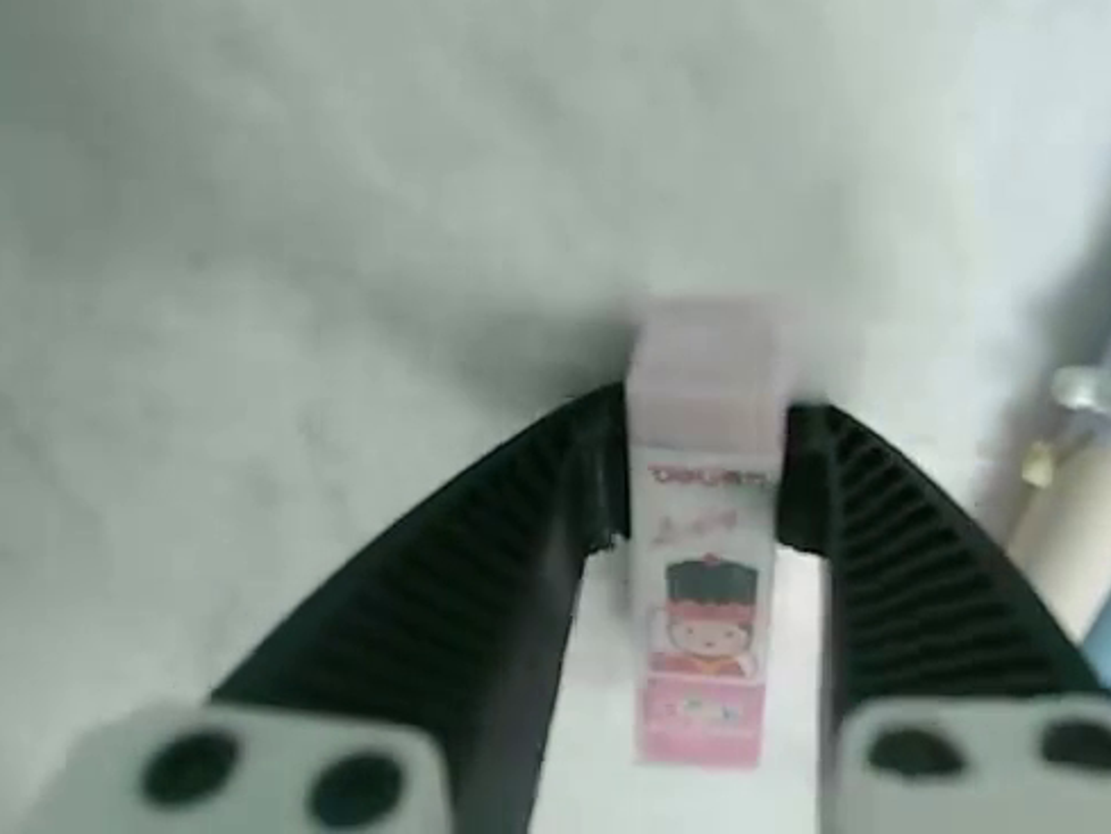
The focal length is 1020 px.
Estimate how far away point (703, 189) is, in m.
0.140
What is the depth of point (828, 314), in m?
0.149
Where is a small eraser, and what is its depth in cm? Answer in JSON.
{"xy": [707, 378], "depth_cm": 12.9}
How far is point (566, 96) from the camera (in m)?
0.135
